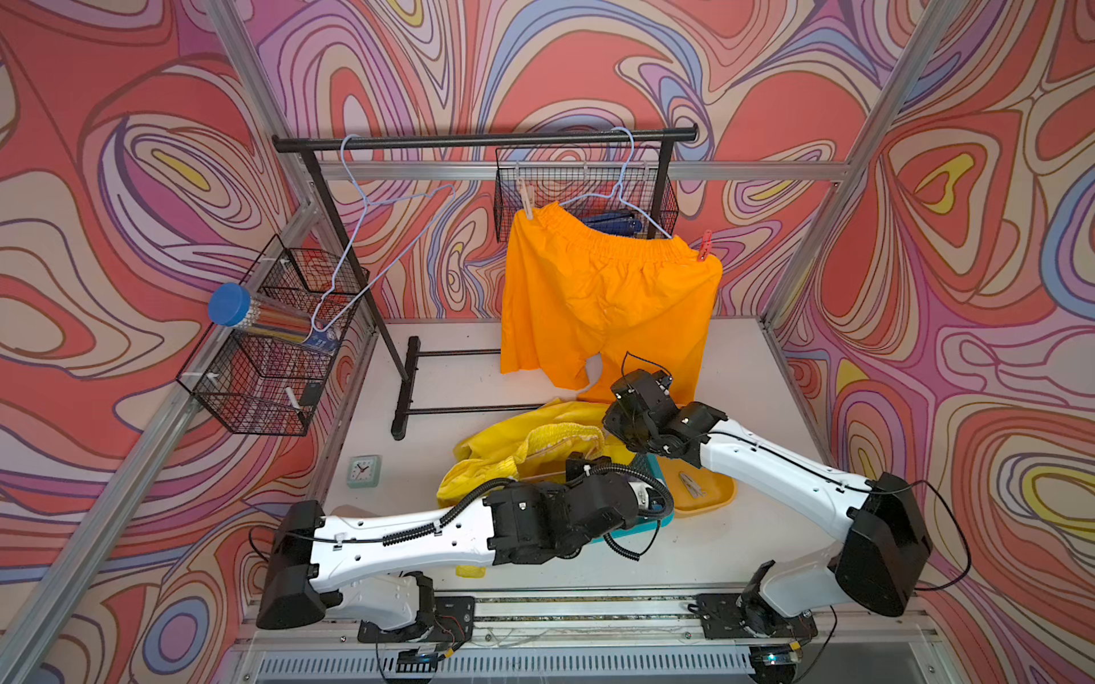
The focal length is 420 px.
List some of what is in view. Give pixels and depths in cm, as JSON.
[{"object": "grey clothespin in tray", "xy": [695, 489], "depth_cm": 87.4}, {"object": "mint small clock", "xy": [366, 470], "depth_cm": 90.9}, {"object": "beige clothespin", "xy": [528, 195], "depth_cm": 76.6}, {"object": "red clothespin", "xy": [709, 240], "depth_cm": 105.1}]
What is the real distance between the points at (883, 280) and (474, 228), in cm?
89.4
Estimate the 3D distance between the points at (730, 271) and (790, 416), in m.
0.41
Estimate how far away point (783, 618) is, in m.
0.63
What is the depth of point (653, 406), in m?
0.62
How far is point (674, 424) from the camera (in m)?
0.59
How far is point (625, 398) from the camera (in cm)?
63.5
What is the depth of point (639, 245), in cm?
72.5
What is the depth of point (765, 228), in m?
1.04
